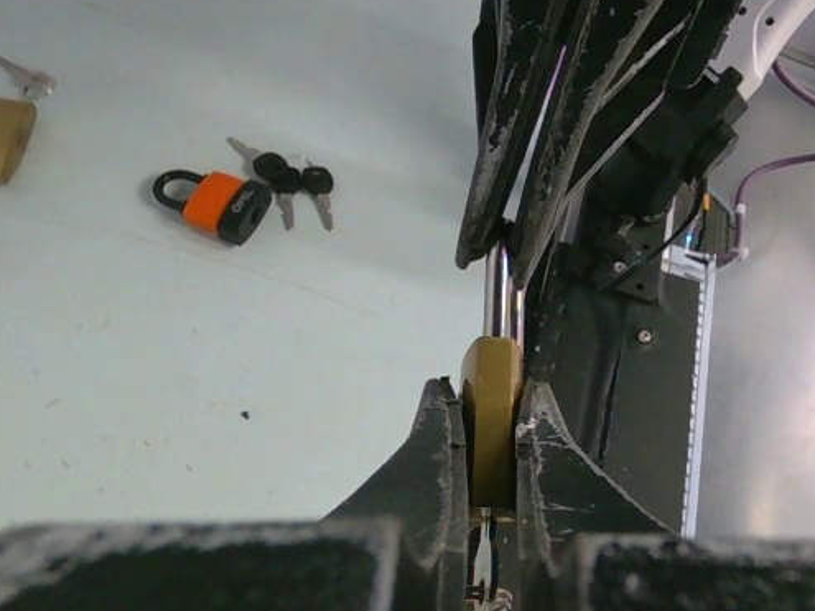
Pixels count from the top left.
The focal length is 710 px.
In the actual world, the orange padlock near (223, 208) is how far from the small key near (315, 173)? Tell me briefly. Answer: They're about 7.5 centimetres apart.
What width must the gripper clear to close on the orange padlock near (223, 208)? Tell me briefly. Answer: About 4.2 centimetres across.
